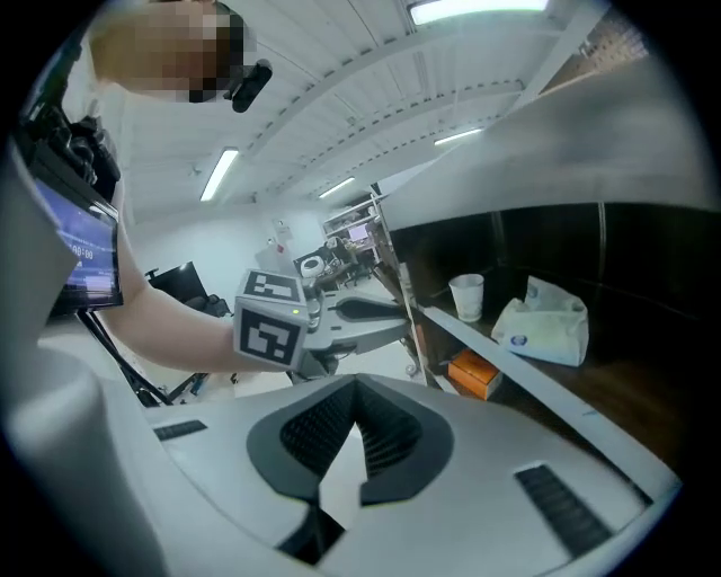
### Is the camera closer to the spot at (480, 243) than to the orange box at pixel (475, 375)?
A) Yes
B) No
B) No

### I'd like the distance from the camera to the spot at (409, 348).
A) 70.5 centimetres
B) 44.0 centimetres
A) 70.5 centimetres

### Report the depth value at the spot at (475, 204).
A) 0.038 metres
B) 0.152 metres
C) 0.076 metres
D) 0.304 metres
B) 0.152 metres

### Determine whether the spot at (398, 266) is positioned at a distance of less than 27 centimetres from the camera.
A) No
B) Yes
A) No

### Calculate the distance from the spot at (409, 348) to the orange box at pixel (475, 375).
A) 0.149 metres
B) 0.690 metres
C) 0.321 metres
C) 0.321 metres

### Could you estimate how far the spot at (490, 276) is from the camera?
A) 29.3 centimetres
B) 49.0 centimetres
B) 49.0 centimetres

